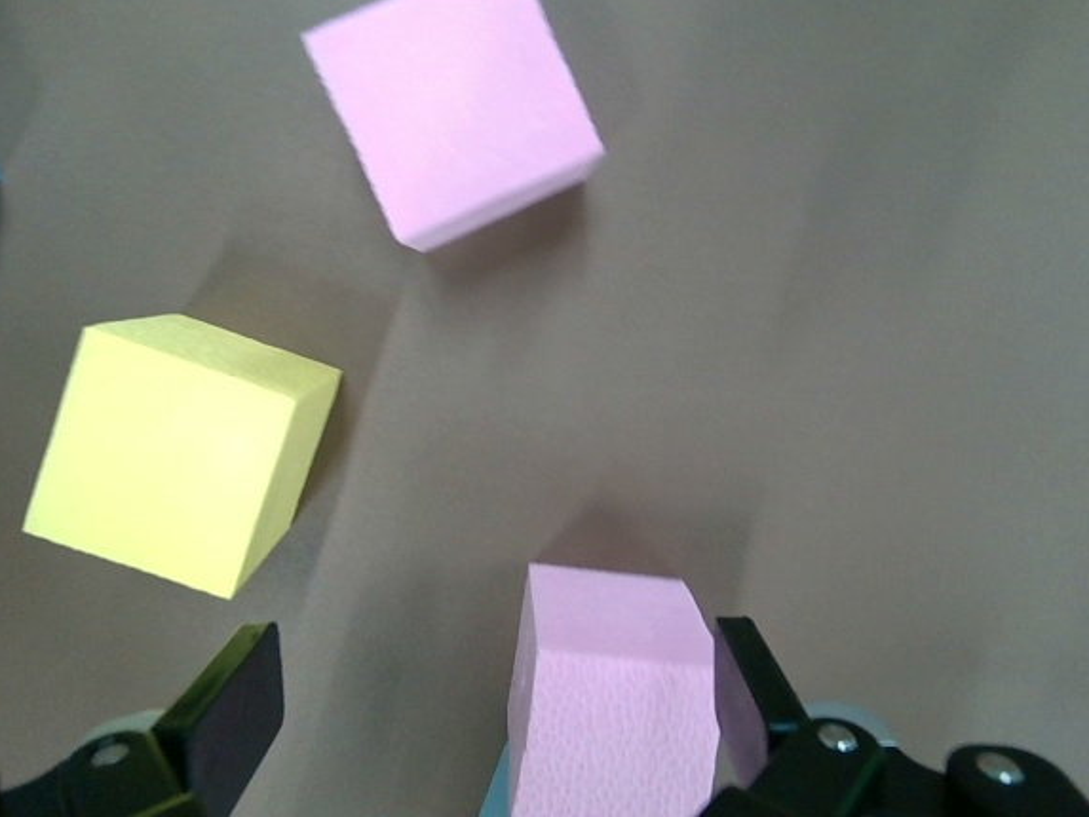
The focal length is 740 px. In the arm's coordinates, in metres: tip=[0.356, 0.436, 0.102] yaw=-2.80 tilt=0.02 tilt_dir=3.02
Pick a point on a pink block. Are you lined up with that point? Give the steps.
Pink block: at (457, 90)
Spot straight below the gripper: (507, 490)
Offset right in the picture ~ -0.009 m
Offset up in the picture ~ 0.129 m
Picture right, in the arm's axes = (cos(yaw), sin(yaw)) = (cos(-2.80), sin(-2.80)) = (-0.942, -0.335)
Picture up, in the arm's axes = (-sin(yaw), cos(yaw)) = (0.335, -0.942)
Move = offset right * picture right + offset up * picture up = -0.009 * (-0.942, -0.335) + 0.129 * (0.335, -0.942) = (0.052, -0.119) m
Goal = tip + move = (0.356, 0.436) + (0.052, -0.119) = (0.408, 0.317) m
Length of the move = sqrt(0.052**2 + (-0.119)**2) = 0.130 m
Lined up (within 0.02 m)? 0.130 >= 0.02, so no
